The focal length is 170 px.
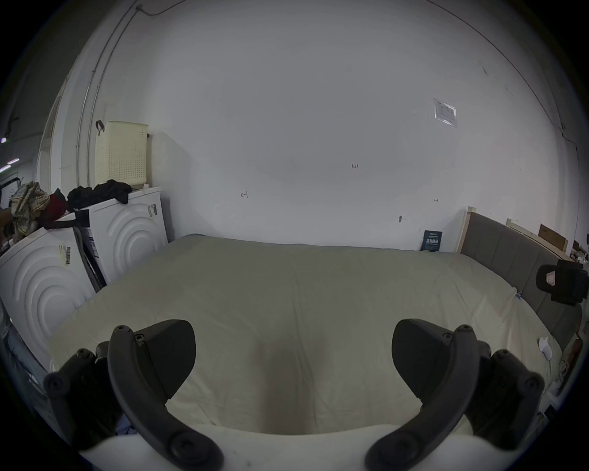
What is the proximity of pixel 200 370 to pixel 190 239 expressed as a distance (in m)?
0.87

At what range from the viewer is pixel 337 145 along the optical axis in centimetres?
86.8

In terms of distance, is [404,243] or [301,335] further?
[404,243]

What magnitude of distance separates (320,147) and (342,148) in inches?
5.02

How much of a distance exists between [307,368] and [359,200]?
88.7 centimetres

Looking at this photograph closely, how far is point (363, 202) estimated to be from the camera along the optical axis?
0.96 metres

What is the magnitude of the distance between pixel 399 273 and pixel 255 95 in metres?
1.23

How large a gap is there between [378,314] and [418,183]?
871 millimetres

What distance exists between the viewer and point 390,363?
12.04 inches

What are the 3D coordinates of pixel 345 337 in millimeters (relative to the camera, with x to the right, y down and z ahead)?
(133, 267, 399)

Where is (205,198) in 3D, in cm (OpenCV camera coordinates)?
(-58.9, -25.2, 104.2)

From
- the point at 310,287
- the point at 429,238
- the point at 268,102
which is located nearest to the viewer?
the point at 310,287

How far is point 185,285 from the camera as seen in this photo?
21.72 inches

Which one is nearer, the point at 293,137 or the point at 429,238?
the point at 293,137

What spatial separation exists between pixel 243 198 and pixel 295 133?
19.37 inches

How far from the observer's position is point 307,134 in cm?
86.2

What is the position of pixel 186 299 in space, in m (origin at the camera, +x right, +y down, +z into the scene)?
(-0.360, 0.211, 0.488)

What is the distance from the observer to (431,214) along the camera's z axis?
0.94 metres

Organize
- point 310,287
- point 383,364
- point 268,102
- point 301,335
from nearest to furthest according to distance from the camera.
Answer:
point 383,364 → point 301,335 → point 310,287 → point 268,102

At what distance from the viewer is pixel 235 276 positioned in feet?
2.12

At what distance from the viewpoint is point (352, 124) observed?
0.82 m

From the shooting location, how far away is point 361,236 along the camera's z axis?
40.43 inches

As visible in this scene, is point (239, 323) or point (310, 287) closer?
point (239, 323)
